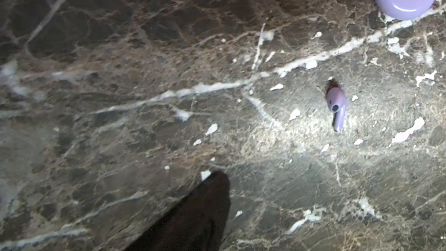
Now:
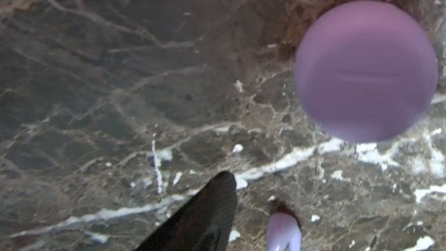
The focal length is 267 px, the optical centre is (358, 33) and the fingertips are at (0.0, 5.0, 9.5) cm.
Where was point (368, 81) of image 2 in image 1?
out of view
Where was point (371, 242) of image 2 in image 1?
[387, 121]
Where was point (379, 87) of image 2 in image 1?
out of view
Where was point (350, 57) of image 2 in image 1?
out of view
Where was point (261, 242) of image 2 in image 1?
[313, 121]
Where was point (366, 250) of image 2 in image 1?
[383, 130]
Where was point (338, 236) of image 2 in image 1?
[366, 116]
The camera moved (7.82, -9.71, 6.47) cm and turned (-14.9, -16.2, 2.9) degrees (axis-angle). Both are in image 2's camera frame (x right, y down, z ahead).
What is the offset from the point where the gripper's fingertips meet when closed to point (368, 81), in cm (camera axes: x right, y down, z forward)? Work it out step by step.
In image 1: out of view, so can't triangulate
Depth ~ 8.6 cm
Right of the camera = (x - centre x) * depth / focal length = (368 - 358) * 8.6 / 267 = 0.3 cm
Down from the camera = (y - centre y) * depth / focal length = (81 - 33) * 8.6 / 267 = 1.5 cm
Offset = (right, down, depth) - fingertips = (0.3, 1.5, 8.6) - (0.0, 5.0, 9.5) = (0.3, -3.5, -0.9) cm
If I closed now, would that point be between the fingertips? no
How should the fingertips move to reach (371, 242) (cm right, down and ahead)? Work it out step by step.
In image 1: (387, 121)
Lens distortion: small
With the camera's turn undone = (387, 121) rotated by (14.9, 16.2, -2.9) degrees = (468, 48)
Shift in y = 48 - 242 = -194 px
Pixels from centre = 48 - 33 = 15 px
Depth = (focal length * move down - pixels from centre * move ahead) / shift = (267 * (-9.71) - 15 * 6.47) / (-194) = (-2592.57 - 97.05) / (-194) = -2689.62 / (-194) = 13.9 cm
Right of the camera ~ 0.7 cm
Down from the camera ~ 10.2 cm
Offset = (right, down, depth) - fingertips = (0.7, 10.2, 13.9) - (0.0, 5.0, 9.5) = (0.7, 5.2, 4.4) cm
If I closed now, would that point be between the fingertips? no
